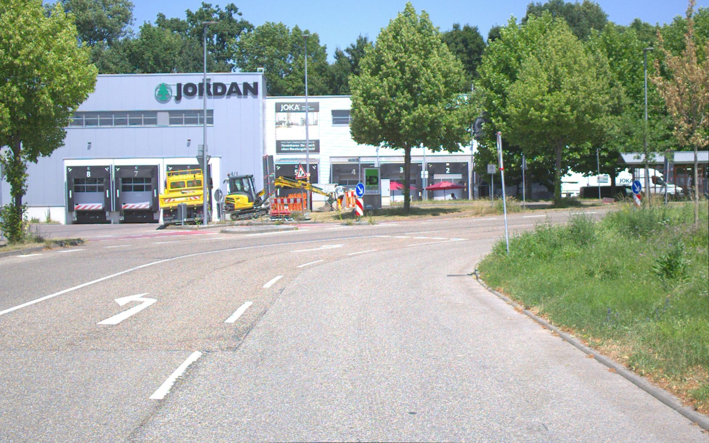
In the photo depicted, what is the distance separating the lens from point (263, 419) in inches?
340

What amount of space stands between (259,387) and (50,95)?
2586 centimetres

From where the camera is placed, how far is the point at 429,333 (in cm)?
1426

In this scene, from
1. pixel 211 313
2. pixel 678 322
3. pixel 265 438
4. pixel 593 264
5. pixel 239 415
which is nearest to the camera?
pixel 265 438

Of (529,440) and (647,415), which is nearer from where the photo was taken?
(529,440)

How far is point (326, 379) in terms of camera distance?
10680mm

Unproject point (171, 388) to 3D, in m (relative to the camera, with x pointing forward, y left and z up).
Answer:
(10.02, 1.43, -1.35)

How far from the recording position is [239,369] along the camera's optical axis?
11.2 meters

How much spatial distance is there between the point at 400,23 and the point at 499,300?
4612cm

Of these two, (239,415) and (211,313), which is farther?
(211,313)

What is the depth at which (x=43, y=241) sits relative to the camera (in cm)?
3506

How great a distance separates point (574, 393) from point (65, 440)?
407 centimetres

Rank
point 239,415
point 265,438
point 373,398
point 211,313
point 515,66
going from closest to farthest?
point 265,438 → point 239,415 → point 373,398 → point 211,313 → point 515,66

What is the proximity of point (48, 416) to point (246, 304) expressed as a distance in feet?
29.9

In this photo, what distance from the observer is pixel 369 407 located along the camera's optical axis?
9237mm

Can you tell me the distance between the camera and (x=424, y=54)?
203 ft

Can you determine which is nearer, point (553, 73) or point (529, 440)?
point (529, 440)

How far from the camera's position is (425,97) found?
62904 mm

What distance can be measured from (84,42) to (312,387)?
26430 millimetres

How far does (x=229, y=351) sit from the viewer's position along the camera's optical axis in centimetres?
1255

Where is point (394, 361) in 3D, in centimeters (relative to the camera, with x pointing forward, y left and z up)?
(1180, -39, -134)

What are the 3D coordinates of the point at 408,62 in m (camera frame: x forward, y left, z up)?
(62.43, -2.80, 7.57)

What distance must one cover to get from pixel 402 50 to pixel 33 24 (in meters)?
30.6
